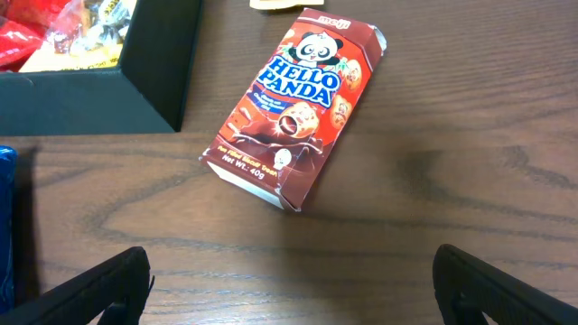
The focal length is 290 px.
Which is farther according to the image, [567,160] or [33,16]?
[33,16]

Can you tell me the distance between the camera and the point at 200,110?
0.799ft

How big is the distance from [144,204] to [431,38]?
27.3 centimetres

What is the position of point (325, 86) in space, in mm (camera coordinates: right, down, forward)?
(25, -49, 189)

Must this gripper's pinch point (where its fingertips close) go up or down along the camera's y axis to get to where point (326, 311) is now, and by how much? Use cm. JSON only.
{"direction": "down", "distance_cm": 5.8}

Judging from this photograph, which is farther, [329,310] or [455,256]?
[329,310]

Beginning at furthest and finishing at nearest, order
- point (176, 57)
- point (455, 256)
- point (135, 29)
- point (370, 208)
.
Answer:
point (176, 57) > point (370, 208) > point (135, 29) > point (455, 256)

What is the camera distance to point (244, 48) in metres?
0.266

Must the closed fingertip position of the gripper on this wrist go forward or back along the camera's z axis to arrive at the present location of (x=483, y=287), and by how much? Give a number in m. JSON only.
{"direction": "back", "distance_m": 0.025}

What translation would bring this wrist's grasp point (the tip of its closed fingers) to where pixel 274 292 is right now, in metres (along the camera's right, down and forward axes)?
(-0.008, 0.049, 0.092)

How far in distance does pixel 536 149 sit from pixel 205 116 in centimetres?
25.0

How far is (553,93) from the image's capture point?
22.5 centimetres

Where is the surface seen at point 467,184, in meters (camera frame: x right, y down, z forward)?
(0.126, 0.016, 0.203)

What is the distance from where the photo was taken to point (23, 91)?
18.3 cm

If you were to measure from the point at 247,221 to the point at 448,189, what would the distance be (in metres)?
0.142

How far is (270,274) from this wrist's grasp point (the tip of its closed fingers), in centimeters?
10.5

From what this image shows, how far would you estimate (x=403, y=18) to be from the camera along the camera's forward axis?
0.869ft

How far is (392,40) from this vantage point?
256 millimetres

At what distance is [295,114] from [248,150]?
0.121 feet

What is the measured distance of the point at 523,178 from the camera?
20.2cm

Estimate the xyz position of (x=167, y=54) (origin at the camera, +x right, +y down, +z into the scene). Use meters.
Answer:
(-0.088, -0.079, 0.215)

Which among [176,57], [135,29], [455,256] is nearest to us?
[455,256]

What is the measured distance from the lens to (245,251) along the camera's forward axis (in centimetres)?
19.8

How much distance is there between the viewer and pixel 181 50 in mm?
241

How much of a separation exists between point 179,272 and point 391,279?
139 millimetres

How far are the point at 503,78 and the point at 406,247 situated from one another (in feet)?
0.529
